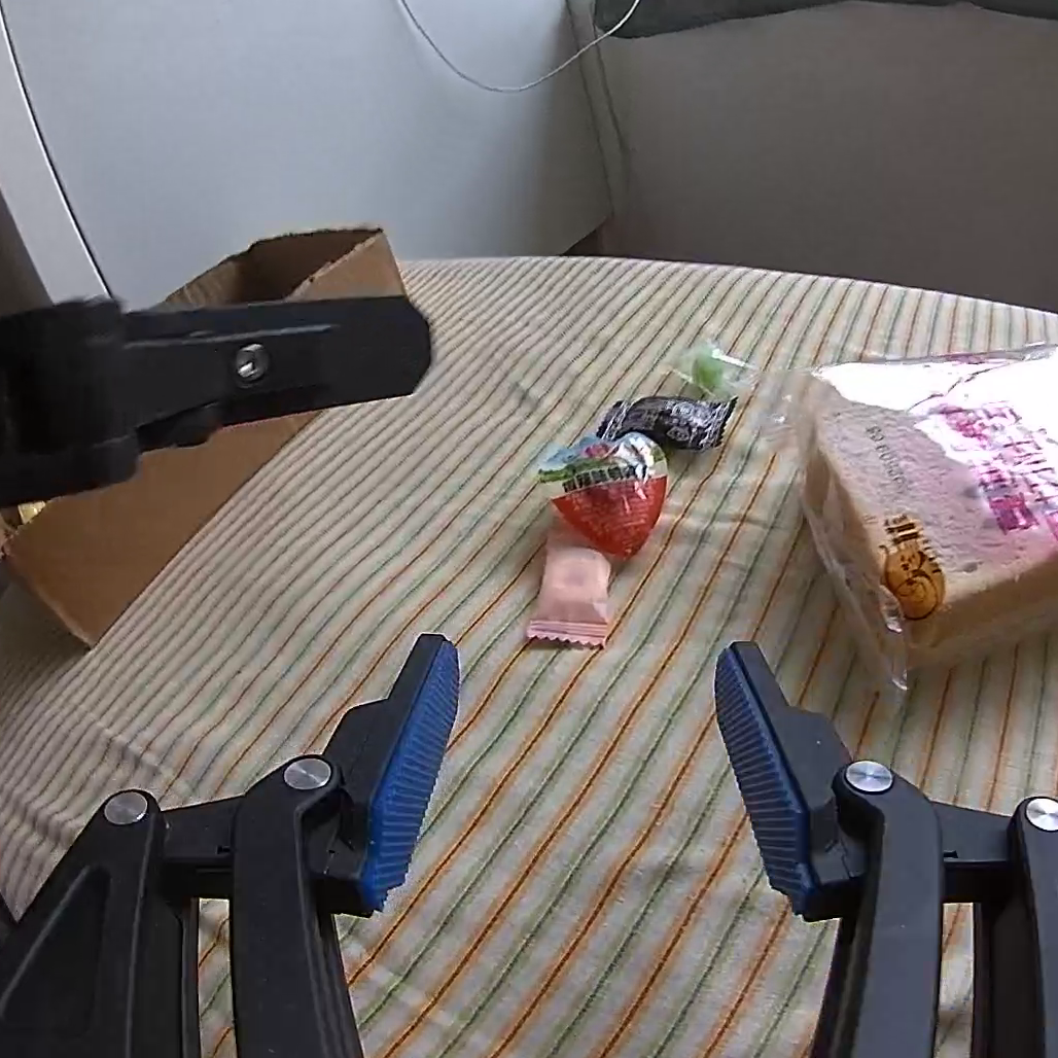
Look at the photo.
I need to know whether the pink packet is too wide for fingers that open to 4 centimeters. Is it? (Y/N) N.
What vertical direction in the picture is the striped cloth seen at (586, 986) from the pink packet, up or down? Down.
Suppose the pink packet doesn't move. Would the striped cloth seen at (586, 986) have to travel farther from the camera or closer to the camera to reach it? Farther.
